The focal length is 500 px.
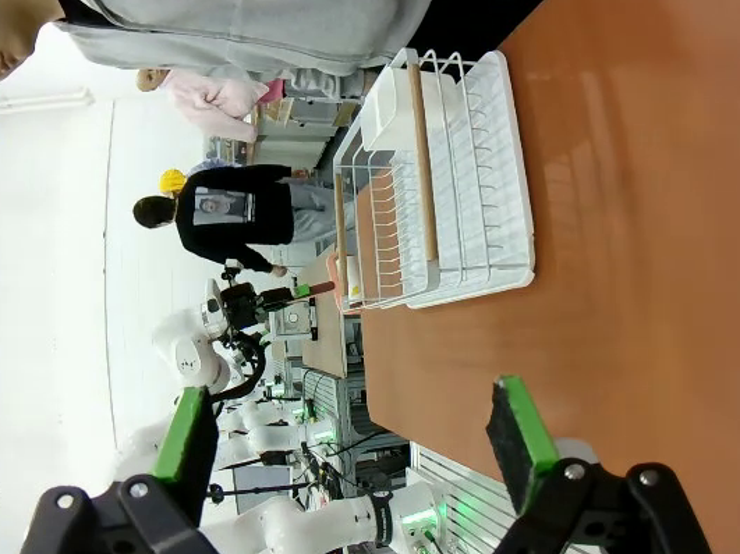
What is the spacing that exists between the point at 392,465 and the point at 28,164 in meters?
3.626

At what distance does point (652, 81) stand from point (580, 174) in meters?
0.139

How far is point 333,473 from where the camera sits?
2.144 m

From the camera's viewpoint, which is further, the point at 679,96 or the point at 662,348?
the point at 662,348

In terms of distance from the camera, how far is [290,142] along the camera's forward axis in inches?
159.13

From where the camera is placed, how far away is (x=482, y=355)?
0.727 meters

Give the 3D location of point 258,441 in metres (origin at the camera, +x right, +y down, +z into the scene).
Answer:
(-0.579, 0.864, 2.498)

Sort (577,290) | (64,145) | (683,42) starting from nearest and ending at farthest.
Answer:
(683,42) → (577,290) → (64,145)

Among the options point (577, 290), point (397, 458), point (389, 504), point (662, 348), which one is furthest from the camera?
point (397, 458)

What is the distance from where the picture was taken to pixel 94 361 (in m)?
3.408

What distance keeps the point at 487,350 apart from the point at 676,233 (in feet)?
1.233

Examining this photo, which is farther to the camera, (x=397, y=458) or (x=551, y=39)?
(x=397, y=458)

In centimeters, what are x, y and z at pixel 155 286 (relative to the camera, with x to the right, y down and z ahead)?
(-165.5, 7.4, 365.8)

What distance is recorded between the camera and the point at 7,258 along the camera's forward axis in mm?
3280

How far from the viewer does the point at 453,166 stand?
0.770m

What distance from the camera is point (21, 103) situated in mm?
3409

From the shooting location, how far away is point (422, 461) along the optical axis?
3.177ft

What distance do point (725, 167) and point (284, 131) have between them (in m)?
3.808

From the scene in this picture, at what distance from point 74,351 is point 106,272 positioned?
0.670 meters

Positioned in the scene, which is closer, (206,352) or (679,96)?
(679,96)

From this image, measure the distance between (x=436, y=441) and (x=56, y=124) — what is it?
163.95 inches

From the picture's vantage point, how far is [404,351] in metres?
1.039

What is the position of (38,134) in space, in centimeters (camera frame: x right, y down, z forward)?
(-279.7, -119.9, 349.4)
